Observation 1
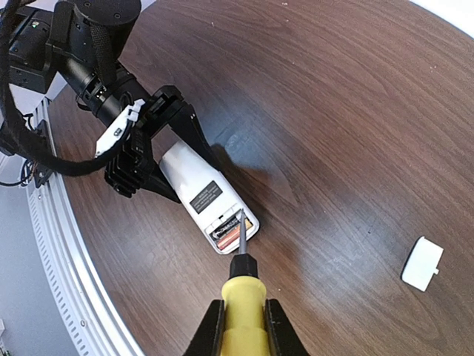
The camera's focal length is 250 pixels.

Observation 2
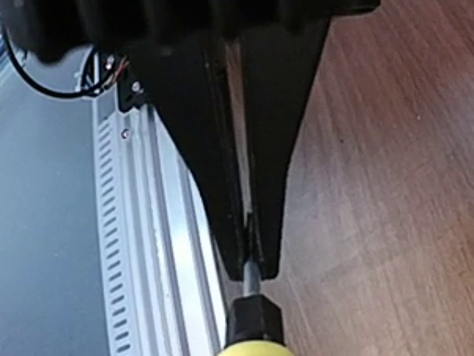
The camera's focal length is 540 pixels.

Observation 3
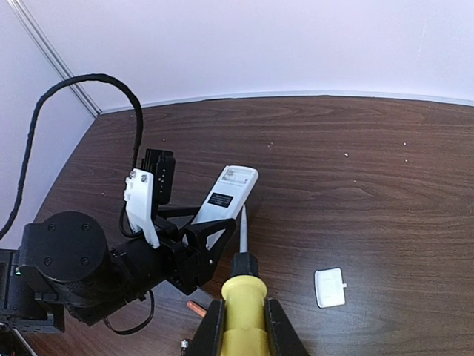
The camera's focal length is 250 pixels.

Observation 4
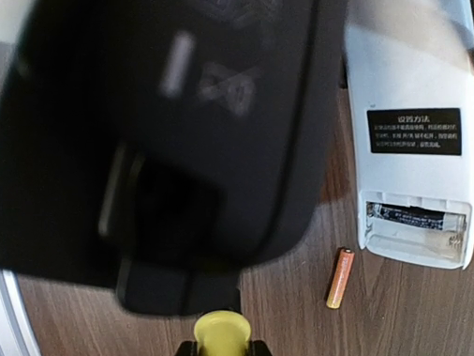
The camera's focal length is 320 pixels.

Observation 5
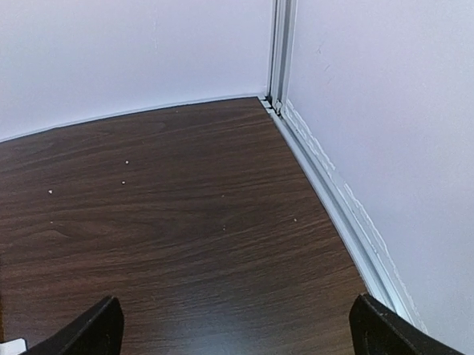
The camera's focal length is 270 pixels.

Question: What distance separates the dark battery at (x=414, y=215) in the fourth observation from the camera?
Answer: roughly 11.7 cm

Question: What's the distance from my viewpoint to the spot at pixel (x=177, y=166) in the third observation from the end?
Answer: roughly 49.2 cm

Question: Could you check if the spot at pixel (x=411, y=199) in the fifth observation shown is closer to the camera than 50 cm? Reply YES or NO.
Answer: YES

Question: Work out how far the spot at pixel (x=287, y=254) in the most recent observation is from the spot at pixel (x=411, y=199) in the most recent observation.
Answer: roughly 13.5 cm

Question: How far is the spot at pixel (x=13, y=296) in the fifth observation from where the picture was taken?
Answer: roughly 19.3 cm

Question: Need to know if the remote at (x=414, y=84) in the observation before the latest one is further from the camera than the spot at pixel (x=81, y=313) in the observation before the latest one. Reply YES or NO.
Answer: NO

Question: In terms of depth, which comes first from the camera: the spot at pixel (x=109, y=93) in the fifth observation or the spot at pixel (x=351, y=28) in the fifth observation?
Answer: the spot at pixel (x=351, y=28) in the fifth observation

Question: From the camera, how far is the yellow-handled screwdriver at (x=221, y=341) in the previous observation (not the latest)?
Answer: roughly 8.5 cm

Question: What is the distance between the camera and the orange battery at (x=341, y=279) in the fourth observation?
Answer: roughly 21.6 cm

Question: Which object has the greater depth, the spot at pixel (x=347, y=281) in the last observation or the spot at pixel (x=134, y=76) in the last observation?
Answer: the spot at pixel (x=134, y=76) in the last observation

